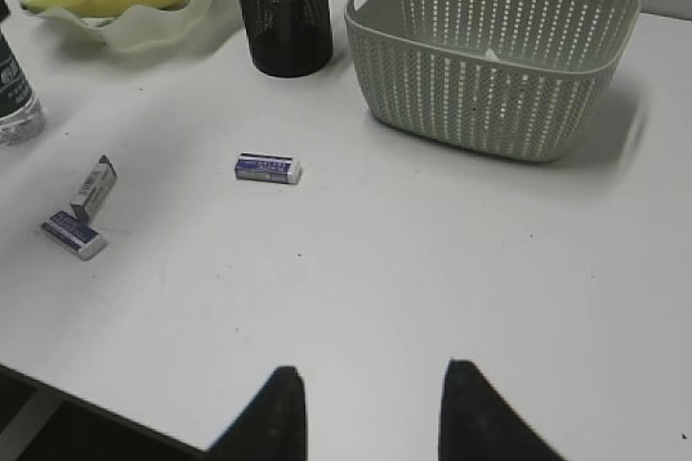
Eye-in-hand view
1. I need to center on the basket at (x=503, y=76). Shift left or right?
Right.
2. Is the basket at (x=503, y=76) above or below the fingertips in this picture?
Above.
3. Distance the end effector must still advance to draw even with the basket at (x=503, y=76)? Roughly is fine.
~35 cm.
